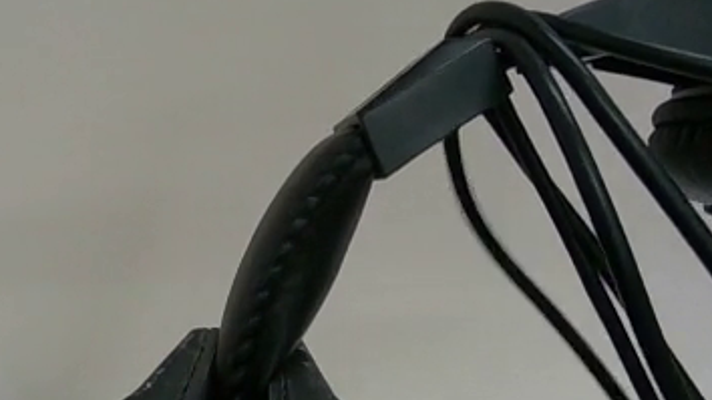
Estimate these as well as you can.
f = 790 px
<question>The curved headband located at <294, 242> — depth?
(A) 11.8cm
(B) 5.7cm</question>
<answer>(A)</answer>
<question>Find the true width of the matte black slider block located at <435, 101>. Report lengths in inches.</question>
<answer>0.5in</answer>
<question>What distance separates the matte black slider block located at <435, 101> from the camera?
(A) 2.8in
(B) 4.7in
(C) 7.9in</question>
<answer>(B)</answer>
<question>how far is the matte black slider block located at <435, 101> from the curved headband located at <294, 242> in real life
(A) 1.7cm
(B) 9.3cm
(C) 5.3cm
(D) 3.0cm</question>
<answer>(D)</answer>
